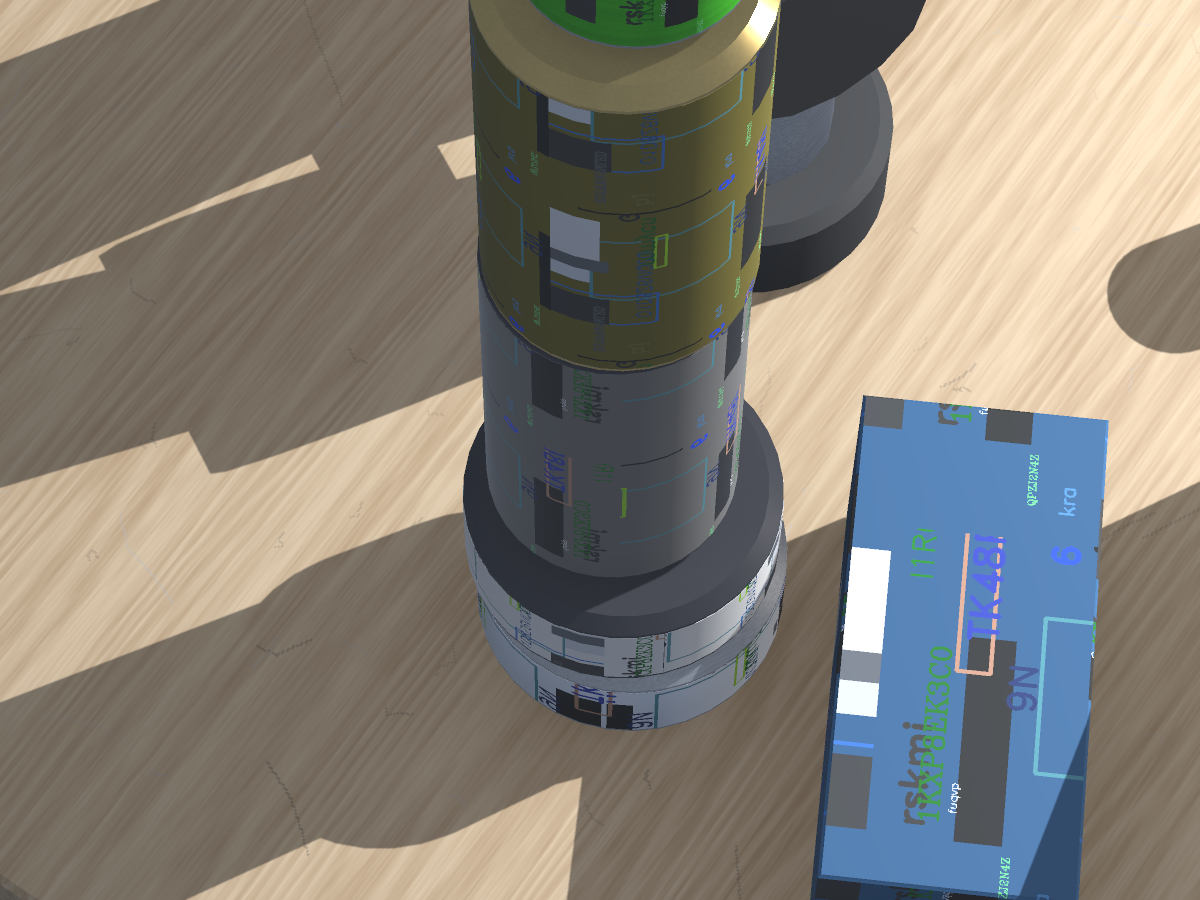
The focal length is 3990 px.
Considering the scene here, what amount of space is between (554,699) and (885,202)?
0.191m

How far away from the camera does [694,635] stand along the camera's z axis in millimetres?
1046

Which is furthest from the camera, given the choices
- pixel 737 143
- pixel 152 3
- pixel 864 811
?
pixel 152 3

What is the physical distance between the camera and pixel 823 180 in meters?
1.135

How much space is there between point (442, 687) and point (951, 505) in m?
0.156

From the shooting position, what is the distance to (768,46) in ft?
2.746

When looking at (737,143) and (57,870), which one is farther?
(57,870)

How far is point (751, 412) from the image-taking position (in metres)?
1.065

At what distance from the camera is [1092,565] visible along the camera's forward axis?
1.037 meters

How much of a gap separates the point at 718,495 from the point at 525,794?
11.6 cm

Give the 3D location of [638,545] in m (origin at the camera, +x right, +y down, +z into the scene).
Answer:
(0.010, 0.024, 1.019)

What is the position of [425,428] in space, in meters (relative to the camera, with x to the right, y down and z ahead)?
(-0.050, -0.006, 1.138)

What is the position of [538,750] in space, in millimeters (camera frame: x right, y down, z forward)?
(-17, 82, 1094)

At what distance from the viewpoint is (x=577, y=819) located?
42.70 inches

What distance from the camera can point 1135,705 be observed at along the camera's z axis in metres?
1.101

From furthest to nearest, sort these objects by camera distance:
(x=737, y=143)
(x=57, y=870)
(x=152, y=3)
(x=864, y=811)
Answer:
(x=152, y=3) > (x=57, y=870) > (x=864, y=811) > (x=737, y=143)

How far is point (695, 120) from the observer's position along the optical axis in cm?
83.3

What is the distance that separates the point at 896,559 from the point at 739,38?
0.244 meters

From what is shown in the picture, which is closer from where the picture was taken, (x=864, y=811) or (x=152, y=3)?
(x=864, y=811)

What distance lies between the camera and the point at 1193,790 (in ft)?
3.574

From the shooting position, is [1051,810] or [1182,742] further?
[1182,742]

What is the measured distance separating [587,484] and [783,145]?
170 millimetres

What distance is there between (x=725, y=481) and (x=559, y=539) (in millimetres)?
45
